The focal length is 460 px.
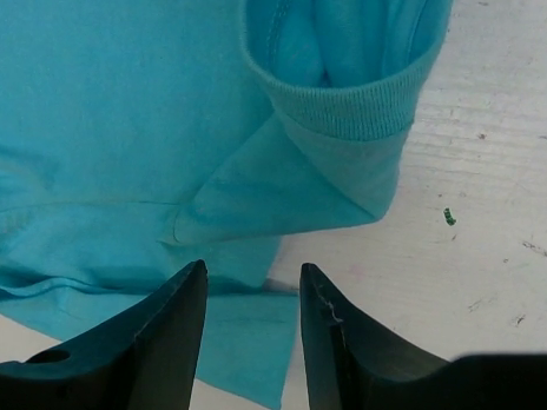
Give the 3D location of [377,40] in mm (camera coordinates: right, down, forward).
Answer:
(32, -50, 142)

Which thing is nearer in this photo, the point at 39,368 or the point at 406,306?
the point at 39,368

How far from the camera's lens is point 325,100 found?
0.115m

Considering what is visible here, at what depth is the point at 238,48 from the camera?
0.166 meters

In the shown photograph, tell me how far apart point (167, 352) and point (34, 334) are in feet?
0.652

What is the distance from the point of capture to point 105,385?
5.9 centimetres

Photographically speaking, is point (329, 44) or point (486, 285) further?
point (486, 285)

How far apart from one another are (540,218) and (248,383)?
5.78 inches

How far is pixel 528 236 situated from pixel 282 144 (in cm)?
10.7

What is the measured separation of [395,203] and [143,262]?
0.117 m

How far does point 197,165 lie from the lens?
18.9cm

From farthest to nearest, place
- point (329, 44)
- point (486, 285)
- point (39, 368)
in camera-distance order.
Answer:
point (486, 285) → point (329, 44) → point (39, 368)

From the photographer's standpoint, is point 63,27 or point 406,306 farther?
point 406,306

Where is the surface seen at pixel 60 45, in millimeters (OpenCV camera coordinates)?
(-80, -60, 175)

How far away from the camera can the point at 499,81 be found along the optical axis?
0.160 meters

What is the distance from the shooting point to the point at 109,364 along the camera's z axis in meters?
0.067

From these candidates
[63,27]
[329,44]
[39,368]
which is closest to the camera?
[39,368]

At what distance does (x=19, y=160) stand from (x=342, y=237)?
0.468 feet

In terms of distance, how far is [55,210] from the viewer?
206mm

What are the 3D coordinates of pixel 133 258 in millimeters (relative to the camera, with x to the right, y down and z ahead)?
(-65, 25, 214)

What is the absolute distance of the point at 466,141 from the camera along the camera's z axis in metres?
0.171

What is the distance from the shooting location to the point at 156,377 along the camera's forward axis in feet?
0.282

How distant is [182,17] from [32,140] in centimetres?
8.6
